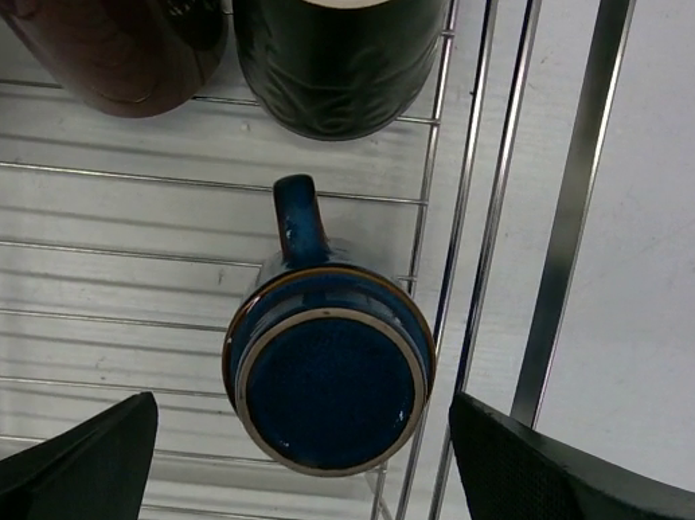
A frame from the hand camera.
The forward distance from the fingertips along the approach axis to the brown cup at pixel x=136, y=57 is 76 mm.
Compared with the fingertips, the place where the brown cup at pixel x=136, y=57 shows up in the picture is higher.
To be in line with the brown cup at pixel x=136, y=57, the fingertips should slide 47 mm to the left.
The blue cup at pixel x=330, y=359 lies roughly 17 mm from the fingertips.
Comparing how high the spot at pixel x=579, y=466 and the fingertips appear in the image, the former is lower.
